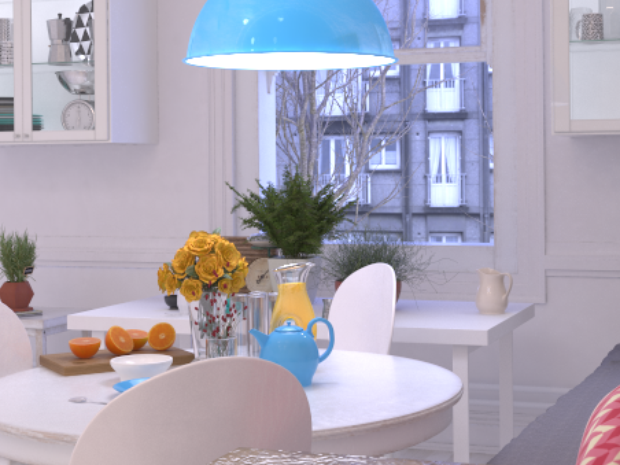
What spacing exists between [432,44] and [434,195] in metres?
3.40

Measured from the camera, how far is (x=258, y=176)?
17.1 feet

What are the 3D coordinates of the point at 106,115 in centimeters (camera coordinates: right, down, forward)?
(-82, -47, 496)

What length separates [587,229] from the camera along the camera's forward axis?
15.3 ft

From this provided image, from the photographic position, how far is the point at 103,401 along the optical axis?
2.71m

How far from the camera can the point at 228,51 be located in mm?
2965

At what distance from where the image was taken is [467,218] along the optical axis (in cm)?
826

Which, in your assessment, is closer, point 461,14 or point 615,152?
point 615,152

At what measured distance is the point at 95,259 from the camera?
5449mm

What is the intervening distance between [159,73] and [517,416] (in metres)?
2.10

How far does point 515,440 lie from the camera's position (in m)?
2.90

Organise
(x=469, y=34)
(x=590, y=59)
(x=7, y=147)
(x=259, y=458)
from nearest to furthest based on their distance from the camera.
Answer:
(x=259, y=458), (x=590, y=59), (x=469, y=34), (x=7, y=147)

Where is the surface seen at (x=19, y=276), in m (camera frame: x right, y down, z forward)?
(-1.17, 0.17, 5.03)

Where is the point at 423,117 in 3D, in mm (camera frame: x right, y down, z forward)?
(781, -795, 8332)

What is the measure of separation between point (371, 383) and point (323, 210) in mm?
1762

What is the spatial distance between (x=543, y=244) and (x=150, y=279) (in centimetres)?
175

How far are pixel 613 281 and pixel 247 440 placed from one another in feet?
9.68

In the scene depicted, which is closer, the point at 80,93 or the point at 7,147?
the point at 80,93

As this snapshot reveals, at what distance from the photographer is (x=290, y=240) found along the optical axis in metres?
4.49

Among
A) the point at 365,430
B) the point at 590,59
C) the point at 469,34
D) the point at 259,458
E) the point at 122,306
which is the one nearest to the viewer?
the point at 259,458

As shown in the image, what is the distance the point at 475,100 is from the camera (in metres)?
8.19

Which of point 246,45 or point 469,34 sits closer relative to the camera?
point 246,45

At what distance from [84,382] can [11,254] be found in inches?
85.5
